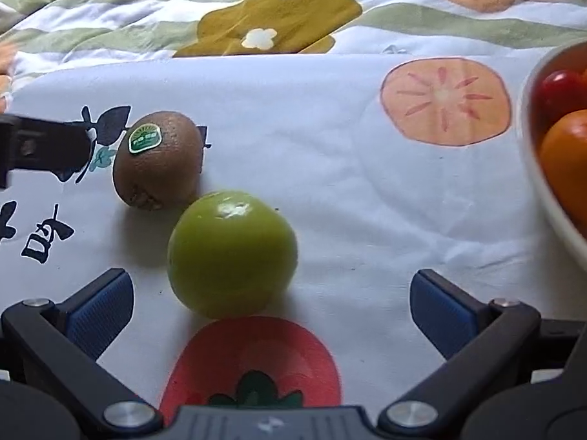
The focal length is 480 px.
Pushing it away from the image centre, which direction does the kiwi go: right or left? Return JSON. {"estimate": "left"}
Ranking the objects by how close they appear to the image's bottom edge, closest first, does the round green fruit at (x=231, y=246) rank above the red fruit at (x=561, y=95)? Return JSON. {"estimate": "yes"}
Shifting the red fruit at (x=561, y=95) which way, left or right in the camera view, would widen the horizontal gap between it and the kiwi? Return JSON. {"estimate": "right"}
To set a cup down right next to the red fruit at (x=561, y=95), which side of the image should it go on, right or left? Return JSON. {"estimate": "right"}
